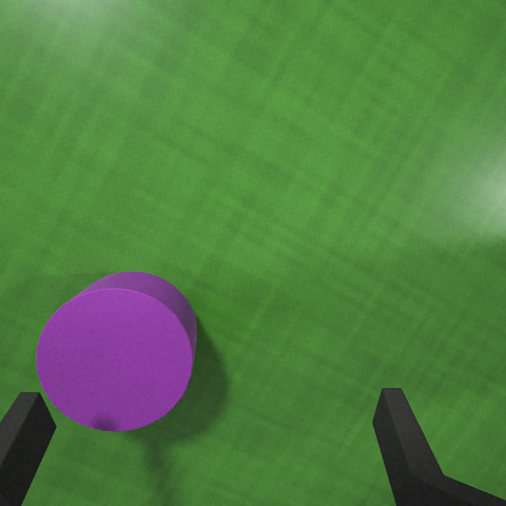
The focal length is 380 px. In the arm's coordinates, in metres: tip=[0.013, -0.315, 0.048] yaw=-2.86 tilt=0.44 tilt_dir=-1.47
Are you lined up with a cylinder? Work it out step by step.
Cylinder: at (119, 352)
Going straight down, the gripper lands at: (215, 337)
Gap right in the picture ≈ -0.030 m
Gap up in the picture ≈ 0.007 m (as if seen from straight overhead; perspective puts the point's pixel below the landing spot)
Picture right, in the arm's axes = (cos(yaw), sin(yaw)) = (cos(-2.86), sin(-2.86)) = (-0.961, -0.278)
Picture up, in the arm's axes = (-sin(yaw), cos(yaw)) = (0.278, -0.961)
Move = gap right × picture right + gap up × picture up = -0.030 × (-0.961, -0.278) + 0.007 × (0.278, -0.961) = (0.031, 0.002) m
Goal = tip + move = (0.013, -0.315) + (0.031, 0.002) = (0.044, -0.313) m
Length of the move = √(0.031² + 0.002²) = 0.031 m
Lined up (within 0.02 m)? 0.031 ≥ 0.02, so no
